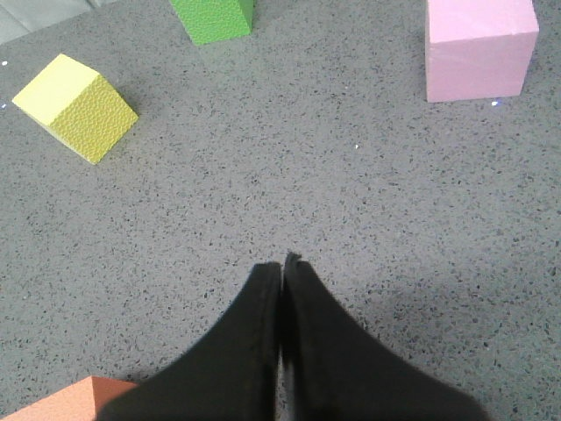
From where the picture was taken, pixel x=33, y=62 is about 19.6 inches away.
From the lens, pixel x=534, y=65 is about 12.5 inches away.
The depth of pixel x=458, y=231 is 10.7 inches.
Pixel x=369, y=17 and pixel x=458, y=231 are 8.5 inches apart.
